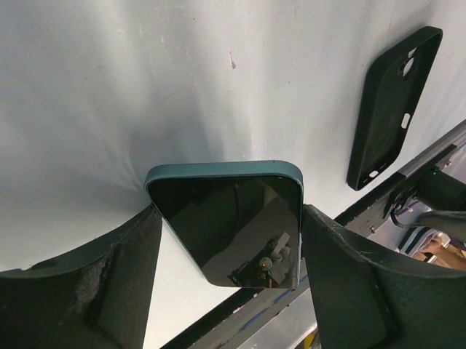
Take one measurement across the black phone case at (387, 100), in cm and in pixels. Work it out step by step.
Physical size ≈ 14.8 cm
Opposite edges: (355, 189), (412, 34)
Size in pixels = √((412 − 355)² + (189 − 34)²) = 165 px
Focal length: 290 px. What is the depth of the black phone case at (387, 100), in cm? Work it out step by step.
Distance = focal length × physical size ÷ size in pixels = 290 × 14.8 ÷ 165 = 26.0 cm
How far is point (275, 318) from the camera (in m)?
0.436
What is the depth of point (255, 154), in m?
0.176
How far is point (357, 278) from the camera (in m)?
0.079
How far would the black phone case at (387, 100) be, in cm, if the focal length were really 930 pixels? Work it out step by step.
Distance = focal length × physical size ÷ size in pixels = 930 × 14.8 ÷ 165 = 83.4 cm
